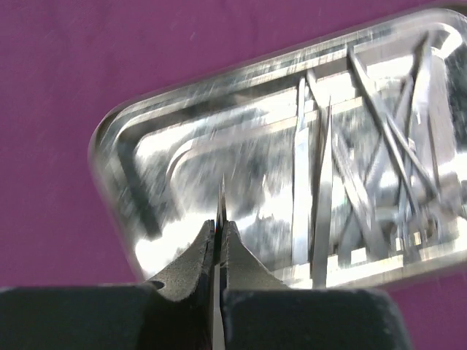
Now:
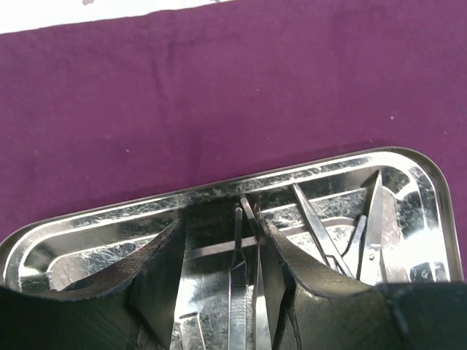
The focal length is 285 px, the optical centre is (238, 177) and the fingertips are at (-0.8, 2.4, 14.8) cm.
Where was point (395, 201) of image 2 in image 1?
[442, 61]
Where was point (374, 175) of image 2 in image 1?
[423, 36]
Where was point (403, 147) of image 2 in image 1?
[452, 4]
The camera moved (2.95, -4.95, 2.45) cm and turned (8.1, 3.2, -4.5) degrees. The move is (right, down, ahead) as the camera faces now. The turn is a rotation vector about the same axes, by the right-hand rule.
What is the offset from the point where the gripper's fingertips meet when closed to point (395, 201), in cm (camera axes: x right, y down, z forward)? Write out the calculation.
Match in image 1: (442, 61)
Lens distortion: small
Corrected for the turn = (442, 61) rotated by (-8.1, -3.2, 4.5) degrees = (417, 123)
Parallax in y = 123 − 201 = -78 px
Pixels from centre = 123 − 177 = -54 px
Depth = (focal length × move down − pixels from centre × move ahead) / parallax = (285 × (-4.95) − (-54) × 2.45) / (-78) = (-1410.75 − (-132.3)) / (-78) = -1278.45 / (-78) = 16.4 cm
Right of the camera = (x − centre x) × depth / focal length = (395 − 238) × 16.4 / 285 = 9.0 cm
Down from the camera = (y − centre y) × depth / focal length = (201 − 177) × 16.4 / 285 = 1.4 cm
From the fingertips = (right, down, depth) − fingertips = (9.0, 1.4, 16.4) − (-0.8, 2.4, 14.8) = (9.8, -1.0, 1.6) cm
Between the fingers? no
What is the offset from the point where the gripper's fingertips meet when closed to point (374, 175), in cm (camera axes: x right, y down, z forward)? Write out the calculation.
Match in image 1: (423, 36)
Lens distortion: small
Corrected for the turn = (423, 36) rotated by (-8.1, -3.2, 4.5) degrees = (400, 100)
Parallax in y = 100 − 175 = -75 px
Pixels from centre = 100 − 177 = -77 px
Depth = (focal length × move down − pixels from centre × move ahead) / parallax = (285 × (-4.95) − (-77) × 2.45) / (-75) = (-1410.75 − (-188.65)) / (-75) = -1222.1 / (-75) = 16.3 cm
Right of the camera = (x − centre x) × depth / focal length = (374 − 238) × 16.3 / 285 = 7.8 cm
Down from the camera = (y − centre y) × depth / focal length = (175 − 177) × 16.3 / 285 = -0.1 cm
From the fingertips = (right, down, depth) − fingertips = (7.8, -0.1, 16.3) − (-0.8, 2.4, 14.8) = (8.6, -2.5, 1.5) cm
Between the fingers? no
